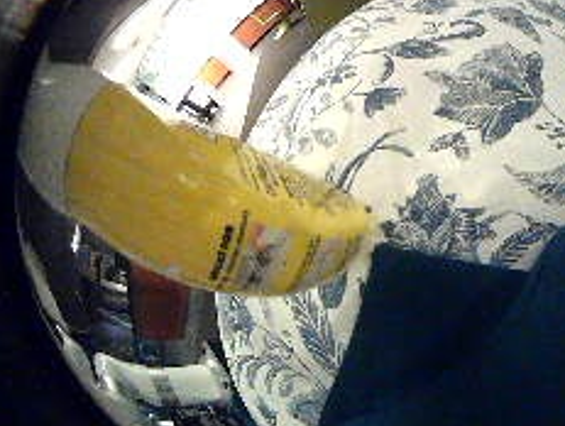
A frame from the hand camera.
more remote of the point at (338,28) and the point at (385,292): The point at (338,28)
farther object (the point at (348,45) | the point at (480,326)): The point at (348,45)
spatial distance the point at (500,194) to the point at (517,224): 0.02 m
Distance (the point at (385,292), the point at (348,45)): 0.28 m
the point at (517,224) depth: 0.04 m
